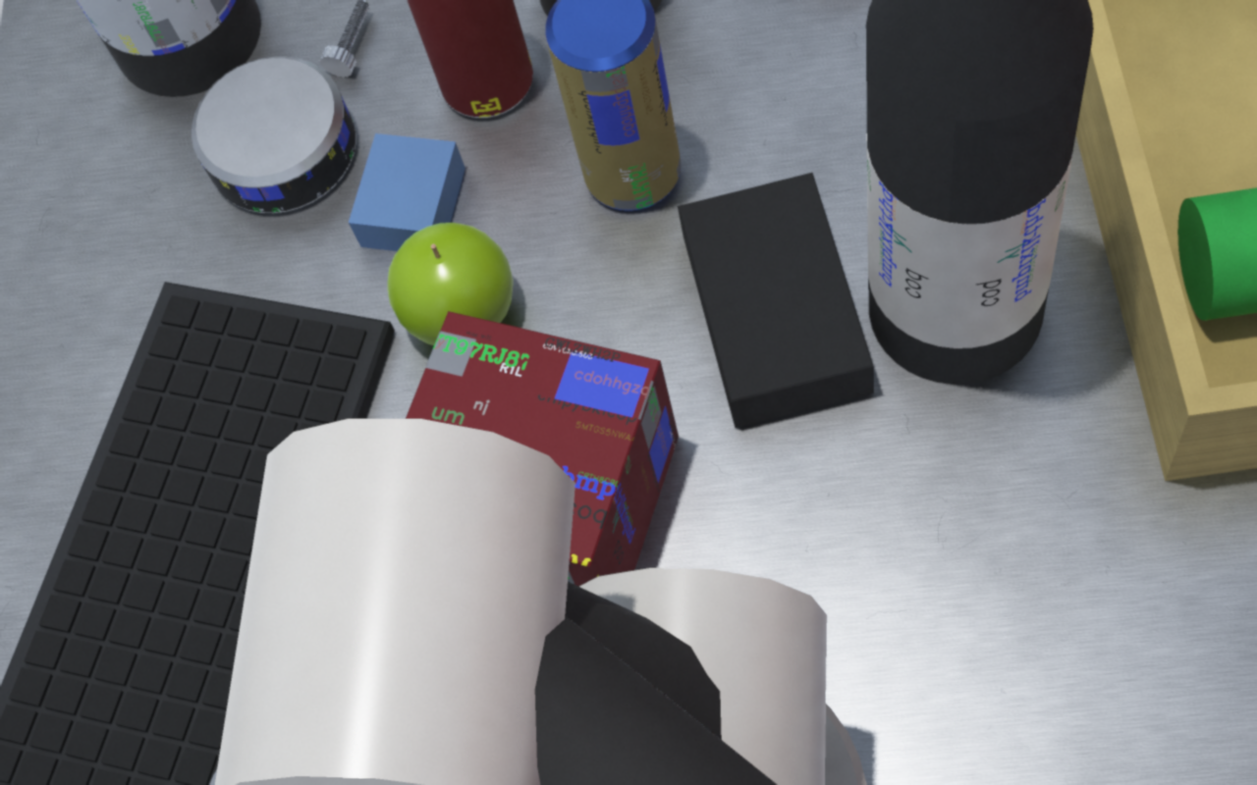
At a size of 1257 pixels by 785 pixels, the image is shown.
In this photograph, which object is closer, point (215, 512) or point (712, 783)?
point (712, 783)

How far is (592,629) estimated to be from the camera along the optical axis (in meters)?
0.616

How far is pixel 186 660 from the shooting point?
86.9cm

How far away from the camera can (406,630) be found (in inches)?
21.43

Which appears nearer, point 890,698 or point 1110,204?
point 890,698

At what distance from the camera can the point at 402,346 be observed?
0.945 meters

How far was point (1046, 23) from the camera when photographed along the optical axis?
67.3 cm

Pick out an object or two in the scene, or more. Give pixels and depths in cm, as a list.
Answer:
- box [776, 300]: 89.4 cm
- block [405, 189]: 95.7 cm

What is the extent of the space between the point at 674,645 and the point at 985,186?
0.229 m

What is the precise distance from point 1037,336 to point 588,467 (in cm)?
24.8

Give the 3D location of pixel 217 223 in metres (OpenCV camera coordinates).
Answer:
(-0.227, -0.093, 0.994)

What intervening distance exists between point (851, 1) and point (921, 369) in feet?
0.777

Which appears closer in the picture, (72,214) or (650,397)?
(650,397)

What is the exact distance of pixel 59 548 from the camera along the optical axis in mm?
903

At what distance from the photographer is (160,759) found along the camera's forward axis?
2.773ft

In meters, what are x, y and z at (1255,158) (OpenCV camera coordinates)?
(0.323, -0.121, 0.927)

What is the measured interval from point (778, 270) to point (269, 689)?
426 millimetres

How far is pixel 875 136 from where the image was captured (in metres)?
0.750
